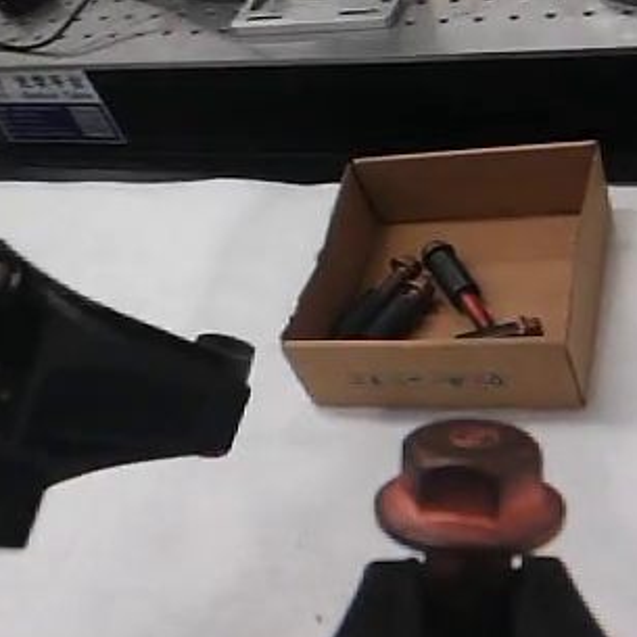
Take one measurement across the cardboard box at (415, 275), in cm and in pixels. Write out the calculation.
Physical size ≈ 15.3 cm
Endpoints: (312, 275), (602, 275)
Size in the image = 602 - 312 = 290 px
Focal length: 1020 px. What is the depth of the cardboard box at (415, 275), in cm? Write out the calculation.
Depth = focal length * physical size / size in the image = 1020 * 15.3 / 290 = 53.8 cm
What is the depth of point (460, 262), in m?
0.561
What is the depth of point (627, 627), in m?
0.423
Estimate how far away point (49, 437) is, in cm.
27.4
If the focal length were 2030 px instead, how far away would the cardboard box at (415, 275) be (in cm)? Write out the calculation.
Depth = focal length * physical size / size in the image = 2030 * 15.3 / 290 = 107.1 cm
